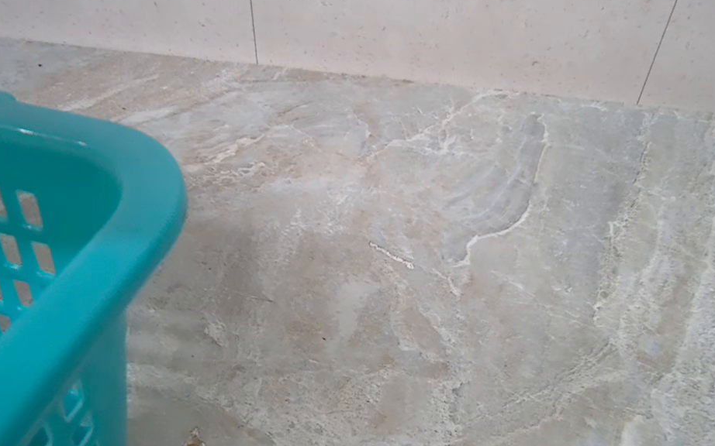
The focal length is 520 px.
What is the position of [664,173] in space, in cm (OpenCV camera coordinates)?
(19.2, -2.7, 31.7)

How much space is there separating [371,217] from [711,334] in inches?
6.64

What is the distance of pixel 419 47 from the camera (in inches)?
16.10

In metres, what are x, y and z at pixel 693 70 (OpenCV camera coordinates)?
(0.248, -0.102, 0.383)

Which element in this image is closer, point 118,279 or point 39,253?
point 118,279

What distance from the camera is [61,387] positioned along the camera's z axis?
0.086 meters

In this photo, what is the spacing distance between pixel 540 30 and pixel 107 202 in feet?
1.132

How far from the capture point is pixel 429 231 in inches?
10.68

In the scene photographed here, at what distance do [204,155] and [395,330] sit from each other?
0.170 meters

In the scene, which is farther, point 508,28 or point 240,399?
point 508,28

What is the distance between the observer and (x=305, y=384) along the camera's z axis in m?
0.199

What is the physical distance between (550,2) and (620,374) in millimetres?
267

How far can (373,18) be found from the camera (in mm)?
404

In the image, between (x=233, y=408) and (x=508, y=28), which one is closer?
(x=233, y=408)

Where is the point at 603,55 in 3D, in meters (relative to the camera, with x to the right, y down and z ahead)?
(0.181, -0.112, 0.389)

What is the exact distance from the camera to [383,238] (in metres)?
0.265

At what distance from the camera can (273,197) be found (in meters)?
0.292

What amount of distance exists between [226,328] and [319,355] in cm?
4.2

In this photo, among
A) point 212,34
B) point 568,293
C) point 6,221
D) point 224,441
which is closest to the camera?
point 6,221

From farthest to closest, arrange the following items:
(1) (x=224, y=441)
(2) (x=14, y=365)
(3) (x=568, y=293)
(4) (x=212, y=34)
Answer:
(4) (x=212, y=34) → (3) (x=568, y=293) → (1) (x=224, y=441) → (2) (x=14, y=365)

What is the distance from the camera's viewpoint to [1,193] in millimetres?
140

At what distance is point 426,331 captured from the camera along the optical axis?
0.718 ft
